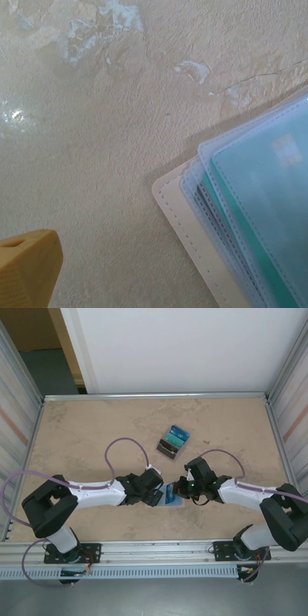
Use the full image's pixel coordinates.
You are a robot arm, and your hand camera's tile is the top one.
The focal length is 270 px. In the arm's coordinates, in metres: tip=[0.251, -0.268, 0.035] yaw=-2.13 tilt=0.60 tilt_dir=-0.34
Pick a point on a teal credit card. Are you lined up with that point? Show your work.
Teal credit card: at (304, 196)
Spot straight below the gripper: (198, 228)
Error right in the image ≈ 0.040 m
Error up in the image ≈ 0.013 m
Image right, in the arm's axes = (cos(yaw), sin(yaw)) = (cos(-2.13), sin(-2.13)) = (-0.531, -0.848)
Image up, in the arm's axes = (-sin(yaw), cos(yaw)) = (0.848, -0.531)
Move = error right · image right + error up · image up = 0.040 · (-0.531, -0.848) + 0.013 · (0.848, -0.531) = (-0.010, -0.041) m
New position = tip + move = (0.251, -0.268) + (-0.010, -0.041) = (0.241, -0.309) m
Length of the move = √((-0.010)² + (-0.041)²) = 0.042 m
Lined up (within 0.02 m)? 0.042 ≥ 0.02, so no
